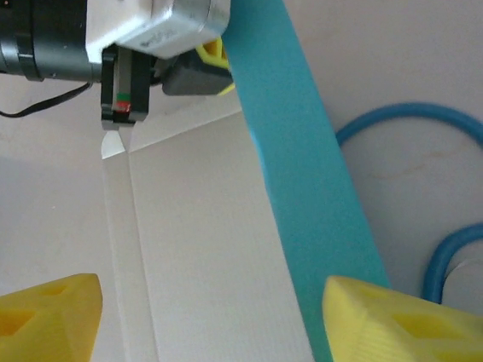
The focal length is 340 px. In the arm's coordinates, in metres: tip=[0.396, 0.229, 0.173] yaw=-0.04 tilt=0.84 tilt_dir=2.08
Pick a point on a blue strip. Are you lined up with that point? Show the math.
Blue strip: at (324, 232)
Spot straight below the gripper: (327, 266)
Offset right in the picture ≈ 0.026 m
Offset up in the picture ≈ 0.017 m
Picture right, in the arm's axes = (cos(yaw), sin(yaw)) = (cos(-0.04), sin(-0.04)) = (0.999, -0.040)
Picture up, in the arm's axes = (-sin(yaw), cos(yaw)) = (0.040, 0.999)
Move = offset right × picture right + offset up × picture up = 0.026 × (0.999, -0.040) + 0.017 × (0.040, 0.999) = (0.027, 0.016) m
New position = tip + move = (0.396, 0.229) + (0.027, 0.016) = (0.423, 0.245) m
Distance to move = √(0.027² + 0.016²) = 0.031 m
Lined up (within 0.02 m)? 0.031 ≥ 0.02, so no
